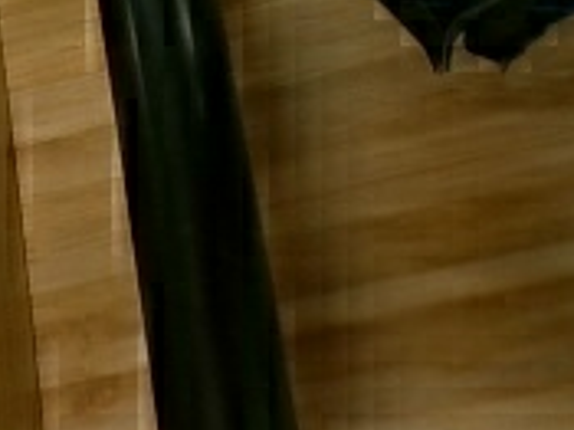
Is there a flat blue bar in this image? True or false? False.
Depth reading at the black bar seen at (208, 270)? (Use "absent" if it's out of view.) The camera's distance to the black bar seen at (208, 270) comes out to 161 mm.
